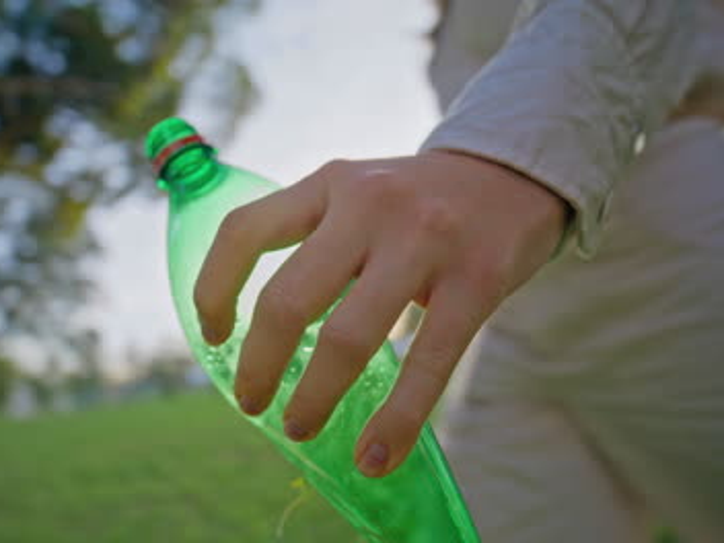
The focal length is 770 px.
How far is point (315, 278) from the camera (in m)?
0.296
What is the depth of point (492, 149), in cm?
32.4
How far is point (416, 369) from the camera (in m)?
0.297
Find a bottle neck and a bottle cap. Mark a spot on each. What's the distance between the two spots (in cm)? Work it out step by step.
Bottle neck: pixel (192, 171), depth ~ 43.3 cm
Bottle cap: pixel (171, 142), depth ~ 41.8 cm
Offset in the image plane ~ 1.6 cm
Depth offset = 43.3 - 41.8 = 1.5 cm
Straight-line distance = sqrt(offset in the image plane**2 + depth offset**2) = sqrt(1.6**2 + 1.5**2) = 2.2 cm
